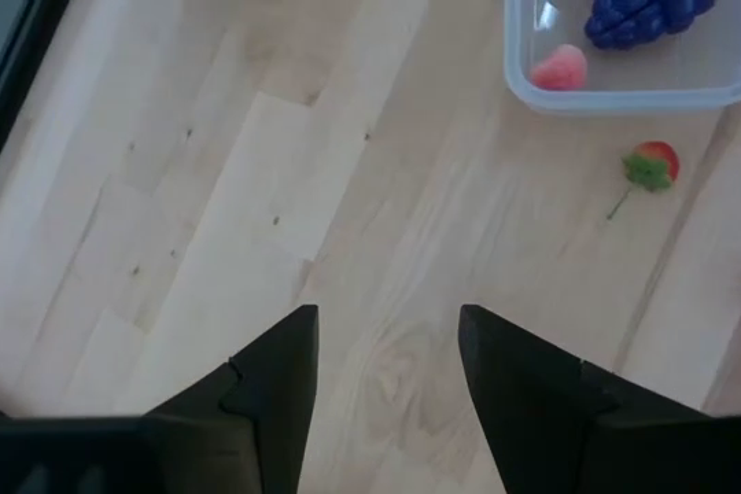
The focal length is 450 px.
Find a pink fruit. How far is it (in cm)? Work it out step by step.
Pixel: (560, 73)
Edge pixels: (535, 67), (586, 67)
Span in pixels = 586 - 535 = 51 px
Actual span ~ 2.7 cm
Distance from the camera = focal length * actual span / span in pixels = 450 * 2.7 / 51 = 23.8 cm
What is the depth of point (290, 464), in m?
0.078
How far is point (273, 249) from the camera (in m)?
0.306
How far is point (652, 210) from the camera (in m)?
0.253
